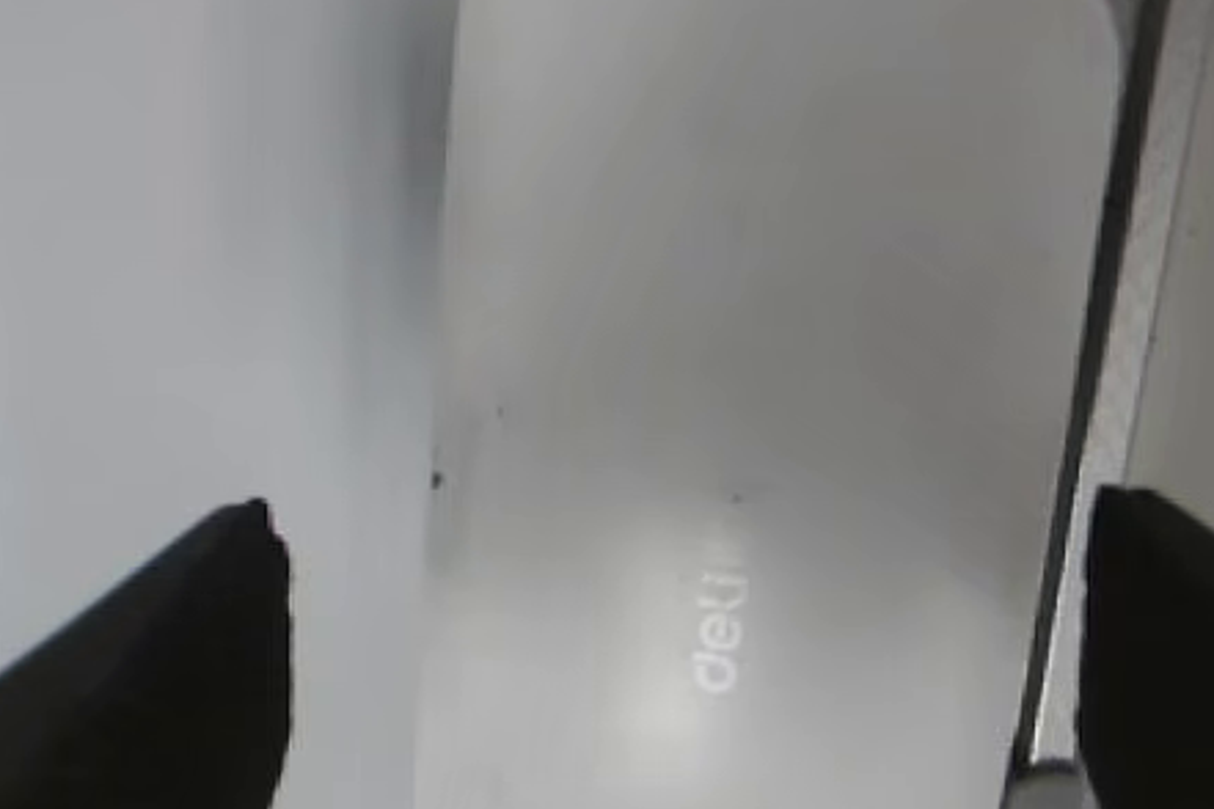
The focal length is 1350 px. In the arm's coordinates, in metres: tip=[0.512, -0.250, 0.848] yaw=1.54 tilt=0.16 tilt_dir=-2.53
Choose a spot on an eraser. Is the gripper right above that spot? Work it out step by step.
Eraser: at (755, 491)
Where the gripper would land: (692, 495)
Gap right in the image ≈ 0.006 m
Gap up in the image ≈ 0.001 m
Image right, in the arm's axes = (cos(yaw), sin(yaw)) = (cos(1.54), sin(1.54)) = (0.031, 1.000)
Image up, in the arm's axes = (-sin(yaw), cos(yaw)) = (-1.000, 0.031)
Move = gap right × image right + gap up × image up = 0.006 × (0.031, 1.000) + 0.001 × (-1.000, 0.031) = (-0.001, 0.006) m
Goal = tip + move = (0.512, -0.250) + (-0.001, 0.006) = (0.511, -0.244) m
Distance to move = √((-0.001)² + 0.006²) = 0.006 m
Lined up (within 0.02 m)? 0.006 < 0.02, so yes
